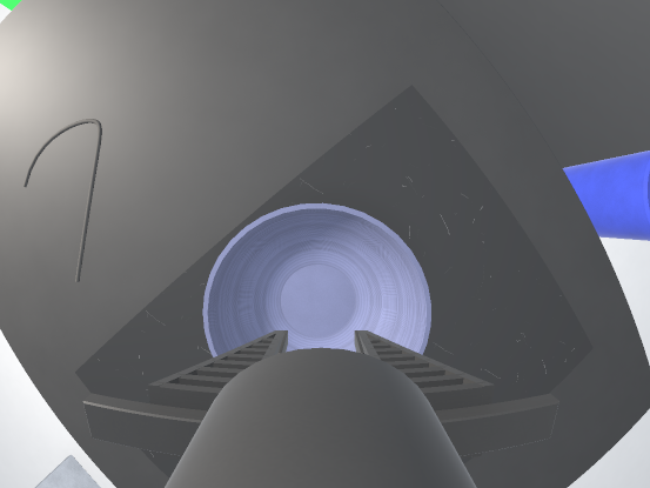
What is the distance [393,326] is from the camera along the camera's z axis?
252 millimetres

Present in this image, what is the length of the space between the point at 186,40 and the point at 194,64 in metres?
0.024

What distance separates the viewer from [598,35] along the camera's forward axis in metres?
0.381

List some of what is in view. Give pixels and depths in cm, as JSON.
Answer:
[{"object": "bowl", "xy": [316, 282], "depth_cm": 26.8}]

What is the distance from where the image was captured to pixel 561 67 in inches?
19.64

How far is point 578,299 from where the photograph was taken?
0.277 metres

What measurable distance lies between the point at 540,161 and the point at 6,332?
1.692ft

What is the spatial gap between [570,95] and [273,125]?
556 millimetres

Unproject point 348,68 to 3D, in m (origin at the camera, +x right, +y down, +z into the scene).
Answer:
(0.018, -0.131, 0.264)

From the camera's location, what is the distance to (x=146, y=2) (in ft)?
0.844

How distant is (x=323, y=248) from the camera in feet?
0.863

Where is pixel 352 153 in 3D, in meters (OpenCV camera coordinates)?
(0.020, -0.065, 0.266)

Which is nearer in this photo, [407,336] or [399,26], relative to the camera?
[407,336]

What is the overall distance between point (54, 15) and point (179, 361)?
0.349 m

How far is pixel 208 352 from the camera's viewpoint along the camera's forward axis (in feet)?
0.905

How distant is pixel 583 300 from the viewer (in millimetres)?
277
